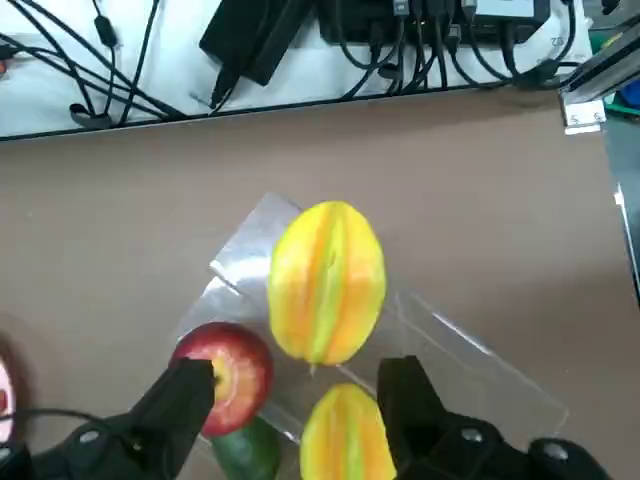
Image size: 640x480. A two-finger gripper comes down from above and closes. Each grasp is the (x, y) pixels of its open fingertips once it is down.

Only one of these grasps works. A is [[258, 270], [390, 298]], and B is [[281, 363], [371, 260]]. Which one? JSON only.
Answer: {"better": "A", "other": "slips"}

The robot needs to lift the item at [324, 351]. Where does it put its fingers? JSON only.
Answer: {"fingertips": [[254, 281], [393, 283]]}

